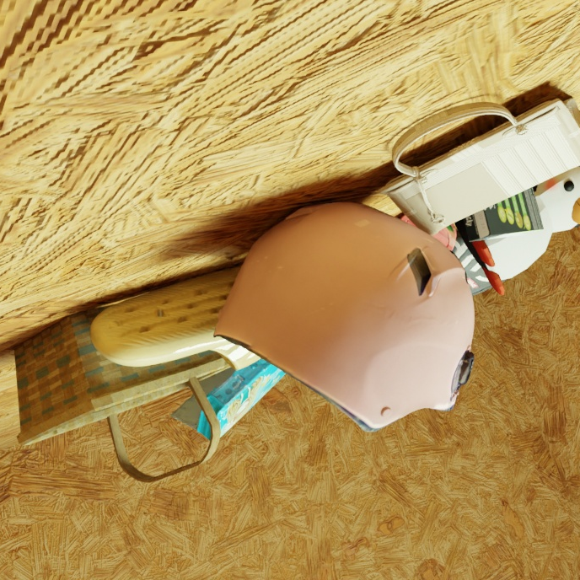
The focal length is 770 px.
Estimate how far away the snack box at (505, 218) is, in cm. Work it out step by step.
Edges: (459, 226), (539, 209)
True span across the view ≈ 8.9 cm
Span in pixels = √((539 - 459)² + (226 - 209)²) = 82 px
Distance = focal length × true span / span in pixels = 770 × 8.9 / 82 = 83.6 cm
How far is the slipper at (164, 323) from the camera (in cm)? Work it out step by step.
Edges: (90, 327), (229, 293)
True span across the view ≈ 15.0 cm
Span in pixels = √((229 - 90)² + (327 - 293)²) = 143 px
Distance = focal length × true span / span in pixels = 770 × 15.0 / 143 = 80.8 cm
